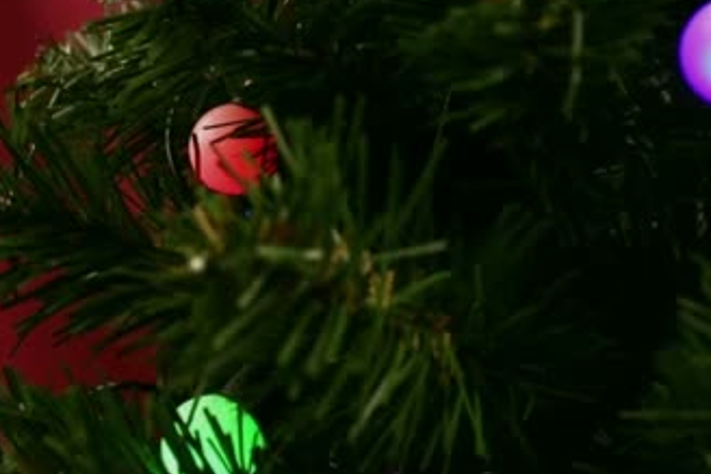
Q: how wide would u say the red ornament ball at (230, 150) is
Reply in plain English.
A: Probably around 4 cm.
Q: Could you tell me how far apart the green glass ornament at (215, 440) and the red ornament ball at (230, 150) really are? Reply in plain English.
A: Approximately 12 cm.
